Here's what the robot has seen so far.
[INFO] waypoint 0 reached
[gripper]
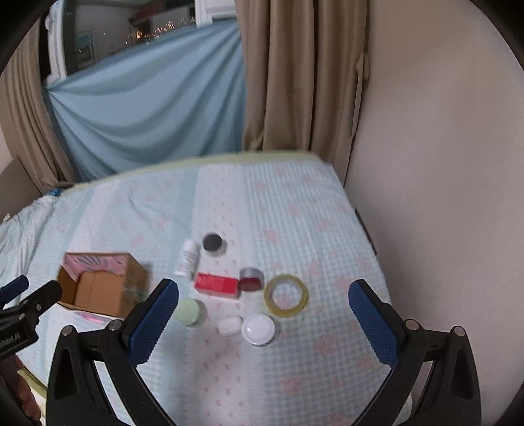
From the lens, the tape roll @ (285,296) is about 46.4 cm away.
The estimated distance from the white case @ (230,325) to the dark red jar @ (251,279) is 12.2 cm.
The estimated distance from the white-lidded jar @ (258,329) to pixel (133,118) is 109.0 cm.
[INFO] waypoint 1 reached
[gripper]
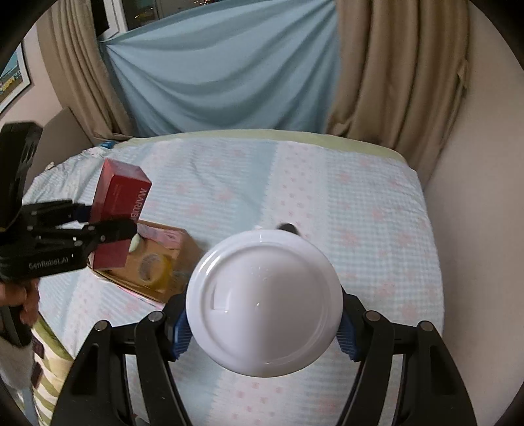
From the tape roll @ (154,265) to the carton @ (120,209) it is 36.5 cm.
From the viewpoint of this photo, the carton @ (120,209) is 12.6 cm away.
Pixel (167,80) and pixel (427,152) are 123.3 cm apart.
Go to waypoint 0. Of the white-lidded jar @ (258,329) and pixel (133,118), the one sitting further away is pixel (133,118).
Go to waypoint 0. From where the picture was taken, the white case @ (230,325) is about 42.1 cm away.
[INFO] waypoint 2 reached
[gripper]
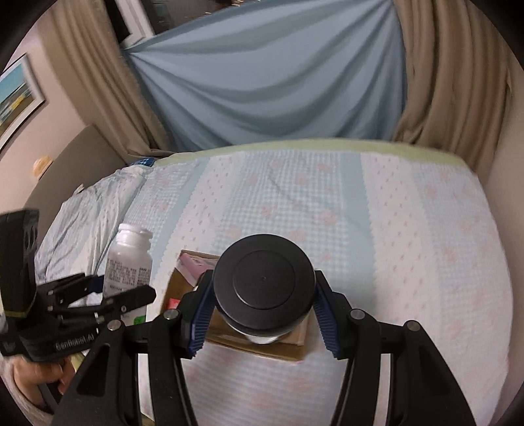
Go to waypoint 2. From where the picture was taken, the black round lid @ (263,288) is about 8.8 cm away.
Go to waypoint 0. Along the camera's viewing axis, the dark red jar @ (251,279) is 45.4 cm out.
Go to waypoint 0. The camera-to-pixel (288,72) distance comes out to 57.9 cm.
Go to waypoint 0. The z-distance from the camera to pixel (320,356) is 36.7 cm.
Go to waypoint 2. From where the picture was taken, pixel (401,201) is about 44.6 cm away.
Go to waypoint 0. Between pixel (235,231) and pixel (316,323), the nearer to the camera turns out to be pixel (316,323).
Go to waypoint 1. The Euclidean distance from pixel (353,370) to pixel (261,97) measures 102.7 cm.
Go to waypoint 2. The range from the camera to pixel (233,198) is 60.5 cm.
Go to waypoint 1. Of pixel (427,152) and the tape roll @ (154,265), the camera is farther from pixel (427,152).
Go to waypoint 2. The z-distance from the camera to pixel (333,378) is 28.1 cm.
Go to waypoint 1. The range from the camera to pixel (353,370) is 29.0 cm.
